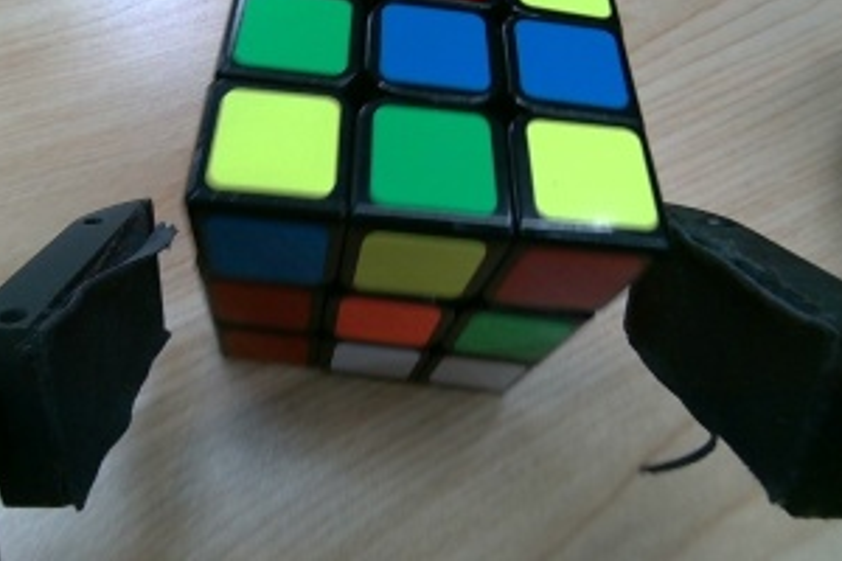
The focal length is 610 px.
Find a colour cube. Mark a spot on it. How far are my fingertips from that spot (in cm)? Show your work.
Where the fingertips would meet: at (385, 264), depth ≈ 11.4 cm
Colour cube: at (422, 194), depth ≈ 6.7 cm
Forward = object depth − fingertip depth = 6.7 − 11.4 = -4.7 cm
Right of the fingertips ≈ 0.0 cm
Down from the fingertips ≈ -1.1 cm
Total distance = √(forward² + right² + down²) = √((-4.7)² + 0.0² + (-1.1)²) = 4.8 cm
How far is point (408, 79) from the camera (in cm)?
7.1
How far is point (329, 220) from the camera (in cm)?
6.4
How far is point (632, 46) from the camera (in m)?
0.175
